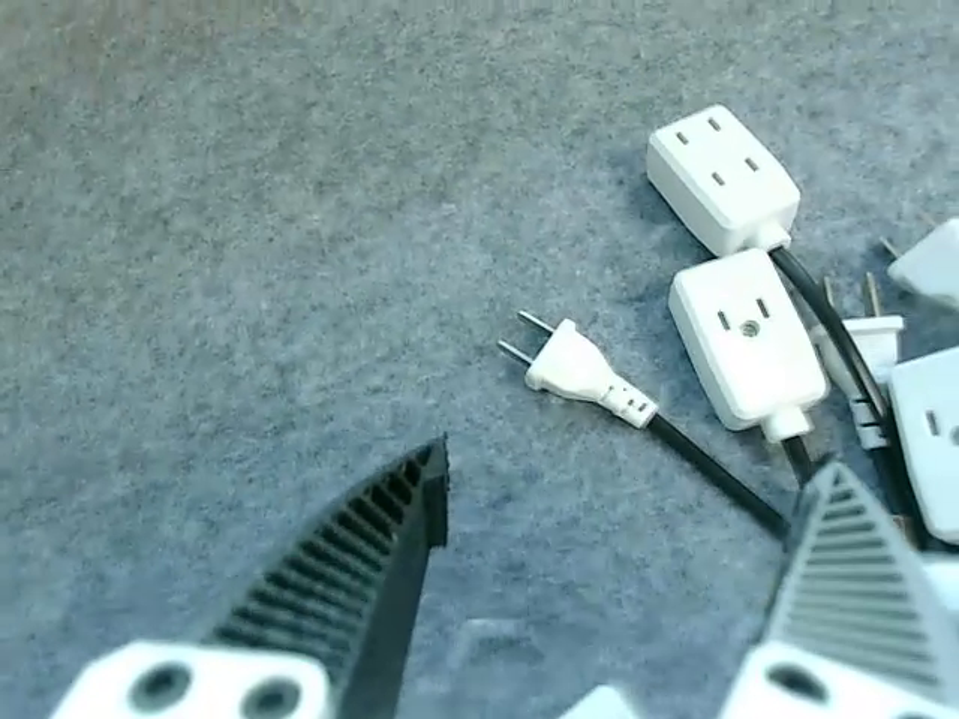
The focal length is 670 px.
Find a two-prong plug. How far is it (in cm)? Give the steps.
Pixel: (571, 367)
Edge pixels: (557, 395), (600, 351)
Size in the image = √((600 - 557)² + (395 - 351)²) = 62 px
Physical size ≈ 2.0 cm
Depth = focal length × physical size / size in the image = 670 × 2.0 / 62 = 21.6 cm
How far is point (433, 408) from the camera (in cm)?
23.0
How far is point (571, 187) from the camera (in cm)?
24.3
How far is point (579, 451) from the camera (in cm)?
21.6
